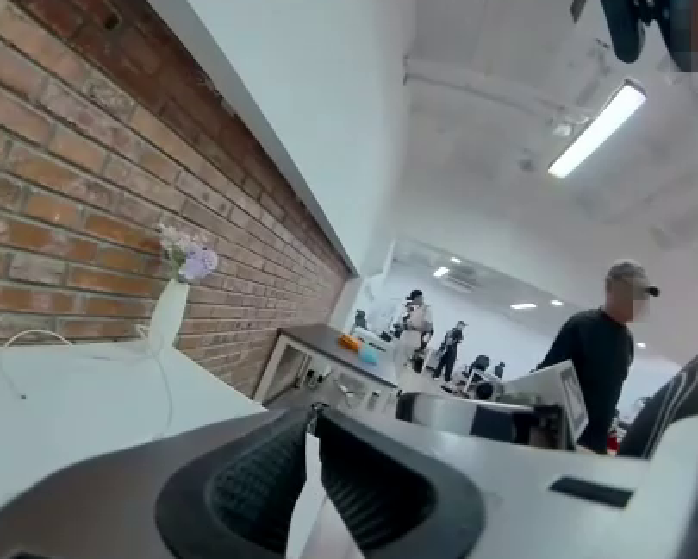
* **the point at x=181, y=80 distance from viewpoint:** 0.4 m
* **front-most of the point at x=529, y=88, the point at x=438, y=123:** the point at x=529, y=88
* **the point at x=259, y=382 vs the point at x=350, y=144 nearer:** the point at x=350, y=144
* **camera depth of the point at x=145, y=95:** 0.4 m
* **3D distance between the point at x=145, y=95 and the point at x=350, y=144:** 1.0 m
